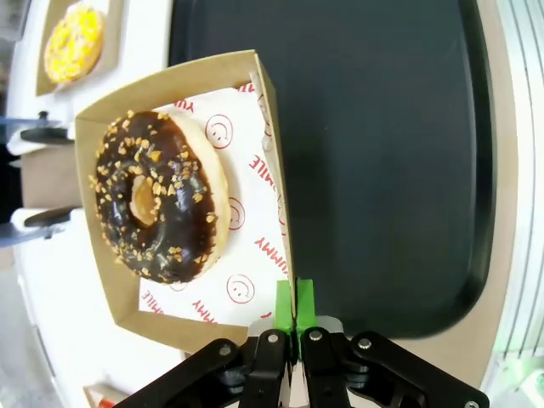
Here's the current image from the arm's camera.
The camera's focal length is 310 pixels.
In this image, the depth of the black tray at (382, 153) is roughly 22.5 cm.
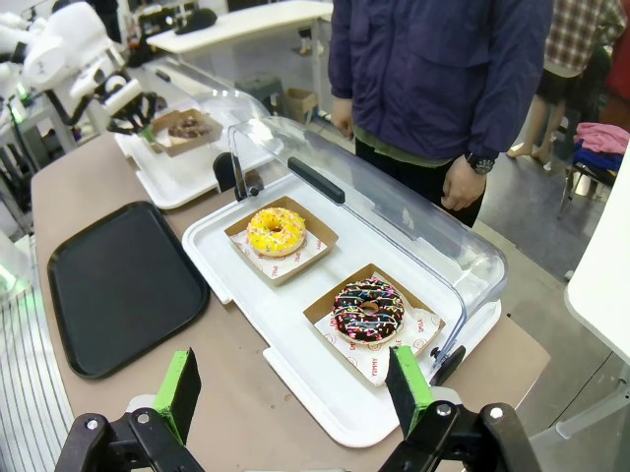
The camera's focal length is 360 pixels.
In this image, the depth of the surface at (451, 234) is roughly 37.8 cm.
